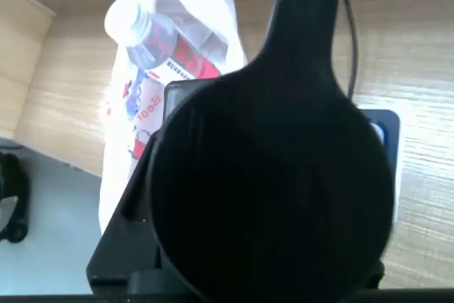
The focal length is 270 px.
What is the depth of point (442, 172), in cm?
25.3
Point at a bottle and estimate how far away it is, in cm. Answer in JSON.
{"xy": [162, 54], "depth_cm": 26.1}
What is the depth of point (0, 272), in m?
1.76
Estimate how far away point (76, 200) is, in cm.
150.8
